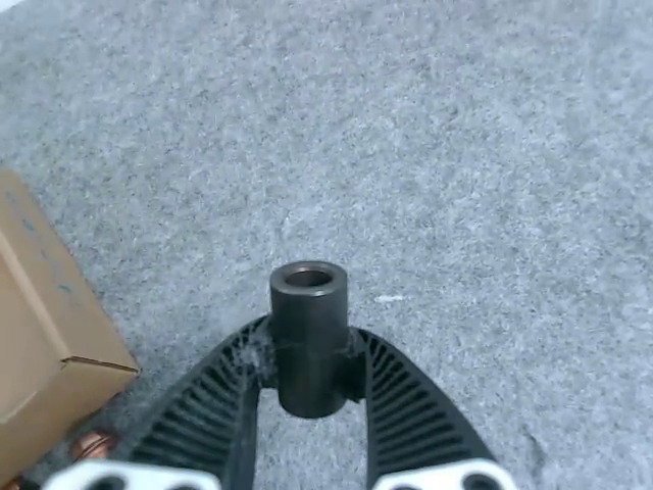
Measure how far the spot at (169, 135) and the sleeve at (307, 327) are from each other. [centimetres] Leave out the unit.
20.8
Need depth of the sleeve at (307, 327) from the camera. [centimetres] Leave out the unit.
10.7
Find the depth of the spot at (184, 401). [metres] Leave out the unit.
0.091
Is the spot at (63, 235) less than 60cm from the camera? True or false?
True
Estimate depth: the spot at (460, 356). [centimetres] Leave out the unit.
20.4
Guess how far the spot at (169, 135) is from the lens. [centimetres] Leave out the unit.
27.3
